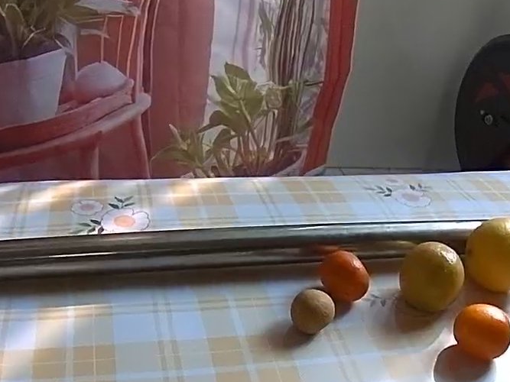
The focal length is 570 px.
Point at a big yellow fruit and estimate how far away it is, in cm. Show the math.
Pixel: (431, 272)
Edge pixels: (431, 241), (431, 312)
Size in pixels = 312 − 241 = 71 px
Real size ≈ 4.8 cm
Depth = focal length × real size / size in pixels = 570 × 4.8 / 71 = 38.5 cm
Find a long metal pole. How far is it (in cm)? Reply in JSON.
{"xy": [223, 247], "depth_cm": 39.3}
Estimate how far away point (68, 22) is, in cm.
61.8
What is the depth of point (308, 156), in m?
1.148
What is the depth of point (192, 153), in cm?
91.1
